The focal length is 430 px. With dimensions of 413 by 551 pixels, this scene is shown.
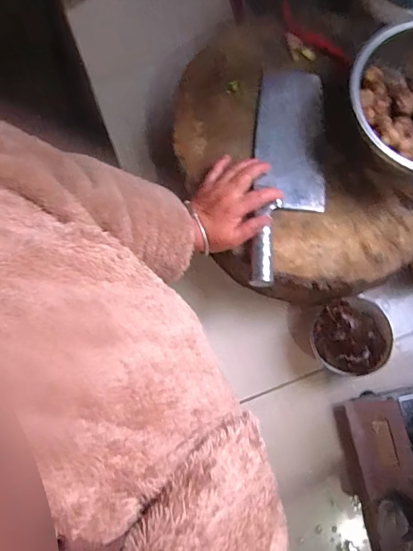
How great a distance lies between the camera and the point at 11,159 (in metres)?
0.344

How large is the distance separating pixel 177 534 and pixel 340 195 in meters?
0.495

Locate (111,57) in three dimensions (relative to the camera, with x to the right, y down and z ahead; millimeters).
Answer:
(-197, -454, 899)

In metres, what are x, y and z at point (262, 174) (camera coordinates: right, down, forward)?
(0.076, -0.137, 0.587)

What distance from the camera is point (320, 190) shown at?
59.6 cm

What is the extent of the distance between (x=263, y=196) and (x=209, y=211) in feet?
0.237

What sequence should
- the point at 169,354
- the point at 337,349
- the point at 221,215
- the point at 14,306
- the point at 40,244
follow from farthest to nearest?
the point at 337,349, the point at 221,215, the point at 169,354, the point at 40,244, the point at 14,306

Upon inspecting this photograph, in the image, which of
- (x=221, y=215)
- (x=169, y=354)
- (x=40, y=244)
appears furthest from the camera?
(x=221, y=215)

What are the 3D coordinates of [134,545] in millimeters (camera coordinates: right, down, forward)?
(-34, 127, 203)

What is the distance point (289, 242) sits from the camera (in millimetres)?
578

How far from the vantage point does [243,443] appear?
0.960 ft

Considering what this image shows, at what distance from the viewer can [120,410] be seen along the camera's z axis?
24.7 cm

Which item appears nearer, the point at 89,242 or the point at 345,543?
the point at 89,242

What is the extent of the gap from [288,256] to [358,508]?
38.0cm

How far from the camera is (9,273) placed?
252mm

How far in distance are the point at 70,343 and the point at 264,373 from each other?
46.6 centimetres

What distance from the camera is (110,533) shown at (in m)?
0.201

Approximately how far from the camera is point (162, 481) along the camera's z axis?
22.9cm

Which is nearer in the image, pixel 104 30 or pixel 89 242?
pixel 89 242

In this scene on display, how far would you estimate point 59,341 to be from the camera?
0.240 metres

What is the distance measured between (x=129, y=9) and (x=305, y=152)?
1.634 feet

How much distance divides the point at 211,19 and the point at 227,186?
0.470m

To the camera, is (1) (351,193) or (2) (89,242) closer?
(2) (89,242)
